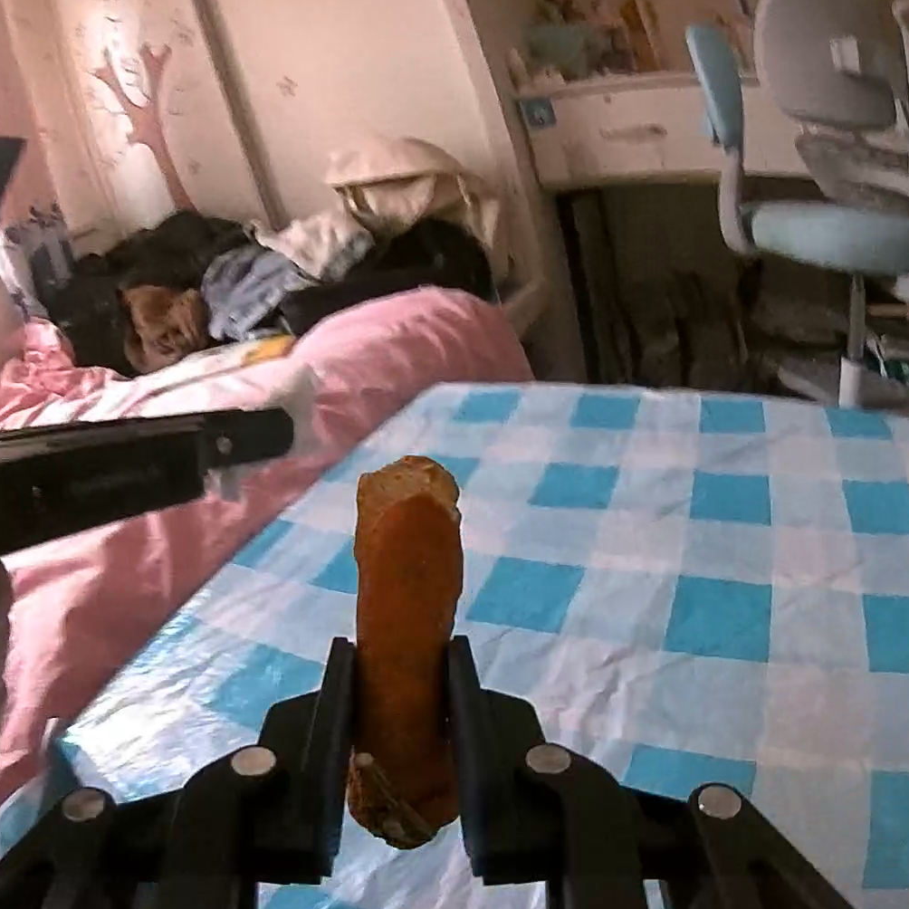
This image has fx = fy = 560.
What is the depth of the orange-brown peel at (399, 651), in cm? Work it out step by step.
Actual size ≈ 1.8 cm
Opposite edges: (356, 651), (445, 653)
Size in pixels = √((445 - 356)² + (653 - 651)²) = 89 px
Depth = focal length · actual size / size in pixels = 560 · 1.8 / 89 = 11.3 cm
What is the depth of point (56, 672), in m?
0.32
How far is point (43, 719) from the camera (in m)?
0.30
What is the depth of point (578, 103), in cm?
79.0
